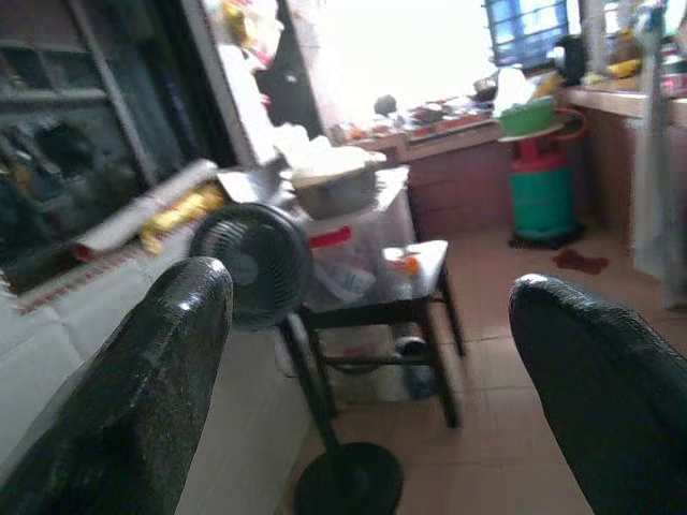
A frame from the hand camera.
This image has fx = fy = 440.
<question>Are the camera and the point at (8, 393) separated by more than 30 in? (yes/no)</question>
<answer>no</answer>
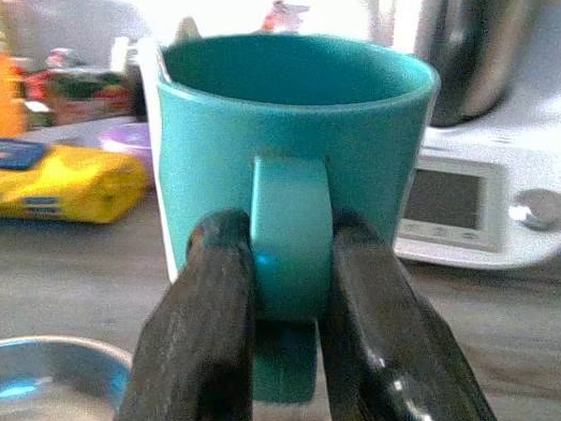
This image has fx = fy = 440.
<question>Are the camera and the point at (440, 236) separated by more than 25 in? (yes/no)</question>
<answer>no</answer>
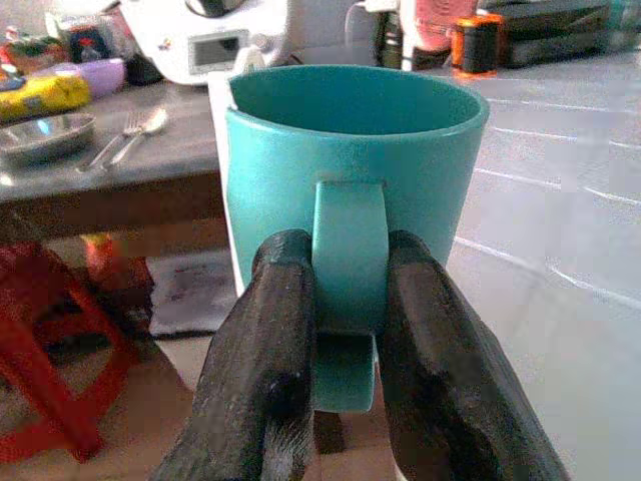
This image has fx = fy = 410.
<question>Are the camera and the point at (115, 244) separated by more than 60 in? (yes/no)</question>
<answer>no</answer>
